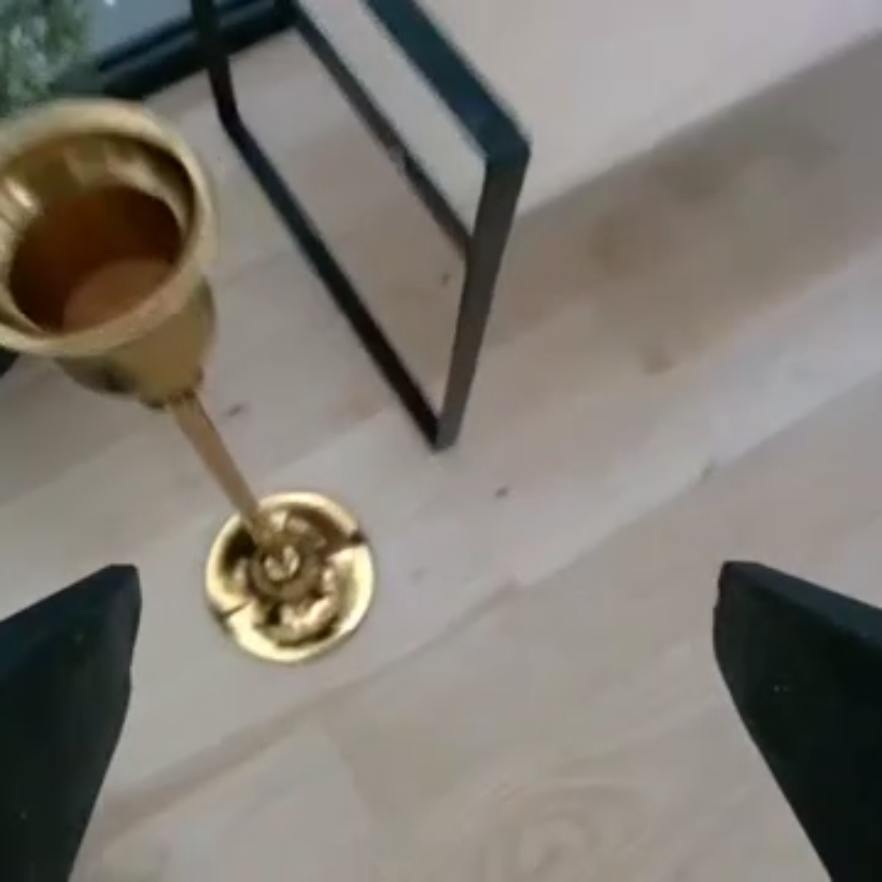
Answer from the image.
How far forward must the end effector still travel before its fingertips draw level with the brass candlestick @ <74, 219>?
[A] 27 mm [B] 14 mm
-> [B]
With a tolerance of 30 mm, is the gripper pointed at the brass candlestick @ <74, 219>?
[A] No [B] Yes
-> [A]
